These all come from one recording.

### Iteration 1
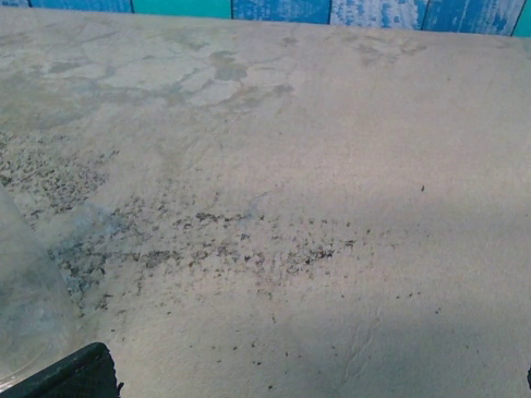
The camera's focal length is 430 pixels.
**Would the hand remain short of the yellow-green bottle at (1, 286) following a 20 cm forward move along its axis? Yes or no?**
No.


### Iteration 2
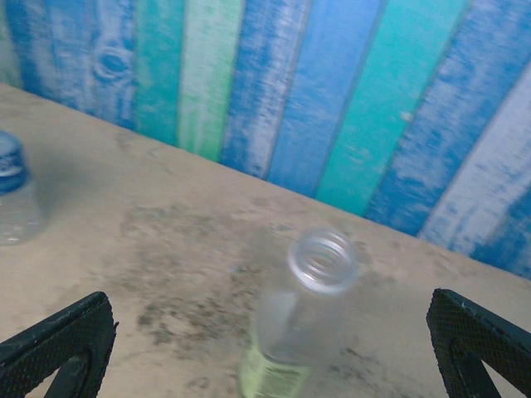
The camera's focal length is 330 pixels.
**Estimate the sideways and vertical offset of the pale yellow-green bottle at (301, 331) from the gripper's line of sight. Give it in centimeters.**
right 2, down 9


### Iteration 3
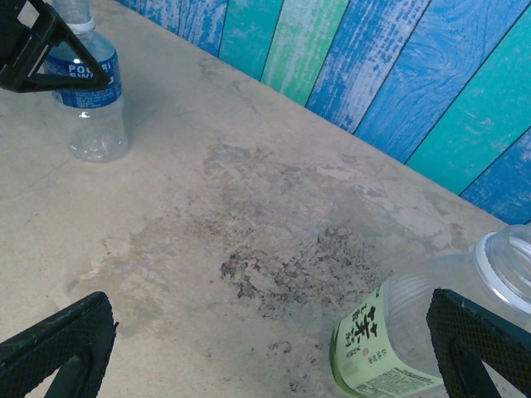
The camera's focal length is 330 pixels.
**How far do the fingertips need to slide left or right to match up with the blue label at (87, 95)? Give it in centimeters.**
left 17

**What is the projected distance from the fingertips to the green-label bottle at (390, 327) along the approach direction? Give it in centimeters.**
6

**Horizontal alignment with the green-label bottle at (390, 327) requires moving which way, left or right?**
right

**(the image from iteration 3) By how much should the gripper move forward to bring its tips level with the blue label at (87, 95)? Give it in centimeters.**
24


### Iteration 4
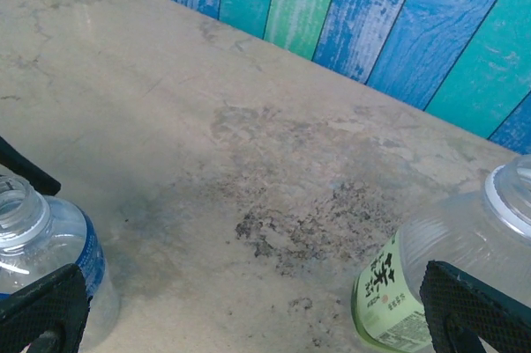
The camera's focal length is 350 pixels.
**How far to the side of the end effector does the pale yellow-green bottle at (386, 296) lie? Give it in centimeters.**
right 8

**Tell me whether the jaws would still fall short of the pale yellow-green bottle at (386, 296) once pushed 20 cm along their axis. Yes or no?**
No.

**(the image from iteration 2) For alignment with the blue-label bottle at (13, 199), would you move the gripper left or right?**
left

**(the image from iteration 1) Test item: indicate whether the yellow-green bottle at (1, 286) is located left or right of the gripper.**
left

